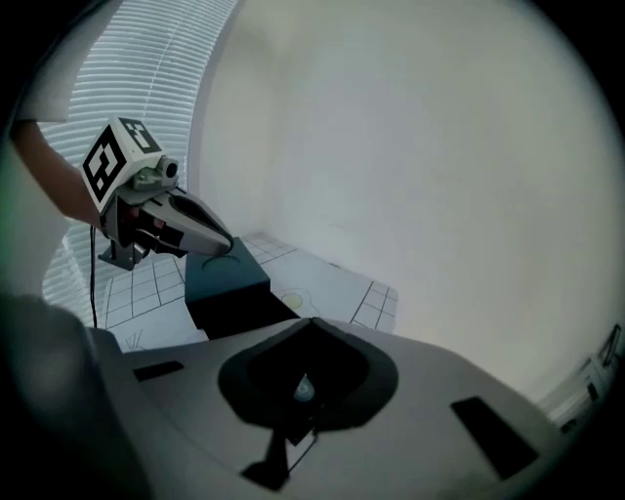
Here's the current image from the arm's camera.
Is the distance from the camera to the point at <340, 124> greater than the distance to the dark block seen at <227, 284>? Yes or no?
yes
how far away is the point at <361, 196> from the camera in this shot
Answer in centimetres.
roughly 38.8 centimeters
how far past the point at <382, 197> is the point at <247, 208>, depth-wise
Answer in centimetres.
roughly 21.2 centimeters
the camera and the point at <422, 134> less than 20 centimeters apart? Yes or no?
no
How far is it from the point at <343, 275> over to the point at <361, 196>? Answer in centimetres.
roughly 23.4 centimeters
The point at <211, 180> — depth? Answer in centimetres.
roughly 41.2 centimeters
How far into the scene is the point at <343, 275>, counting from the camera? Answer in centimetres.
roughly 42.9 centimeters
